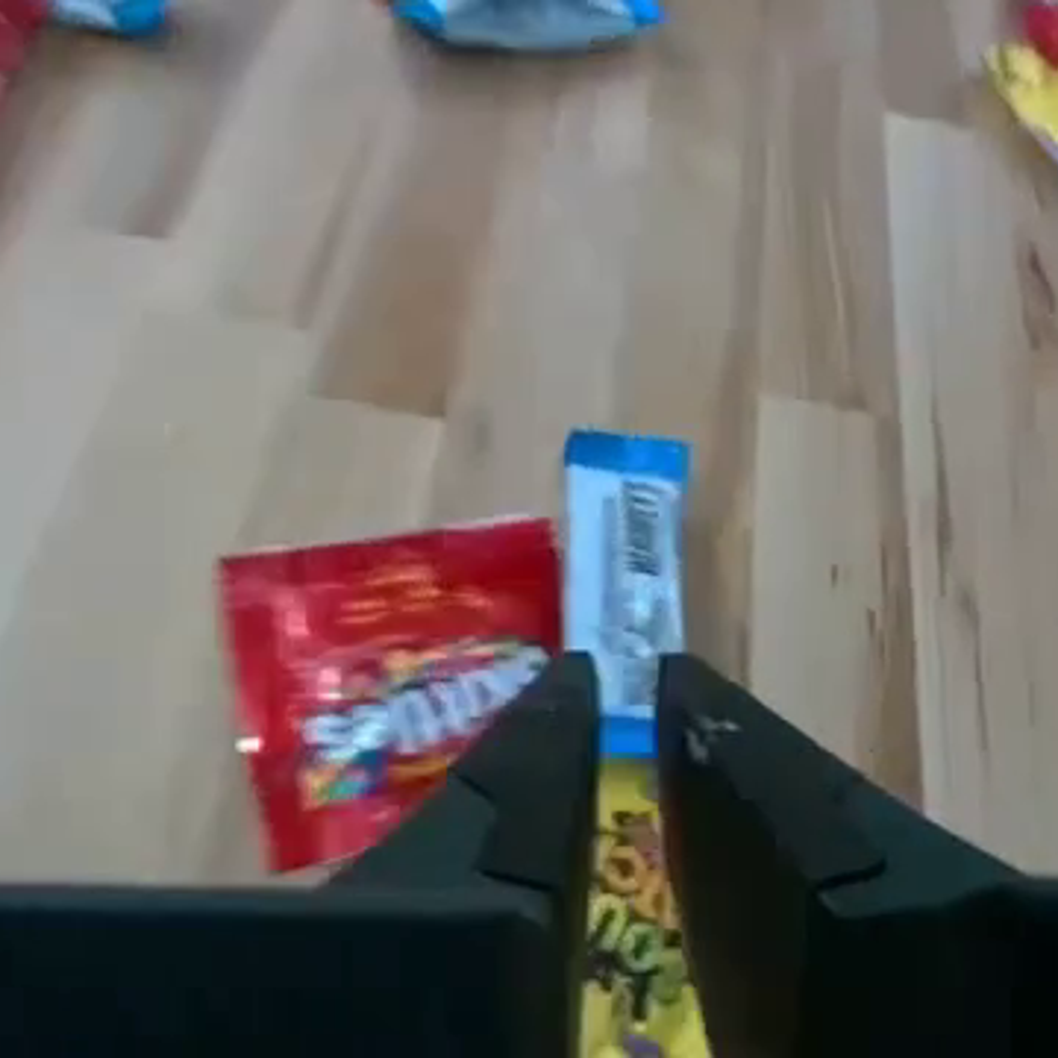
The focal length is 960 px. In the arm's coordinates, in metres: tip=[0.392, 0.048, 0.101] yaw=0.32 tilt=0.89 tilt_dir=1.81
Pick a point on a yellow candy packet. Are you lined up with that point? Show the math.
Yellow candy packet: at (630, 1009)
Going straight down, the gripper lands at: (541, 894)
Offset right in the picture ≈ 0.017 m
Offset up in the picture ≈ -0.024 m
Picture right, in the arm's axes = (cos(yaw), sin(yaw)) = (cos(0.32), sin(0.32)) = (0.949, 0.315)
Picture up, in the arm's axes = (-sin(yaw), cos(yaw)) = (-0.315, 0.949)
Move = offset right · picture right + offset up · picture up = 0.017 · (0.949, 0.315) + (-0.024) · (-0.315, 0.949) = (0.024, -0.017) m
Goal = tip + move = (0.392, 0.048) + (0.024, -0.017) = (0.416, 0.031) m
Length of the move = √(0.024² + (-0.017)²) = 0.029 m
Lined up (within 0.02 m)? 0.029 ≥ 0.02, so no
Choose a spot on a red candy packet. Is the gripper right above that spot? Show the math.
Red candy packet: at (395, 630)
Going straight down, the gripper lands at: (541, 894)
Offset right in the picture ≈ -0.036 m
Offset up in the picture ≈ 0.056 m
Picture right, in the arm's axes = (cos(yaw), sin(yaw)) = (cos(0.32), sin(0.32)) = (0.949, 0.315)
Picture up, in the arm's axes = (-sin(yaw), cos(yaw)) = (-0.315, 0.949)
Move = offset right · picture right + offset up · picture up = -0.036 · (0.949, 0.315) + 0.056 · (-0.315, 0.949) = (-0.052, 0.042) m
Goal = tip + move = (0.392, 0.048) + (-0.052, 0.042) = (0.340, 0.090) m
Length of the move = √((-0.052)² + 0.042²) = 0.067 m
Lined up (within 0.02 m)? 0.067 ≥ 0.02, so no
